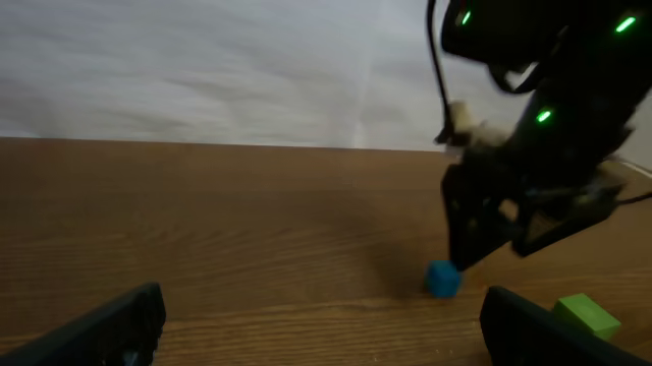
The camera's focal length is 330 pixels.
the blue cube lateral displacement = Right by 0.119 m.
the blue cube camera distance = 0.350 m.
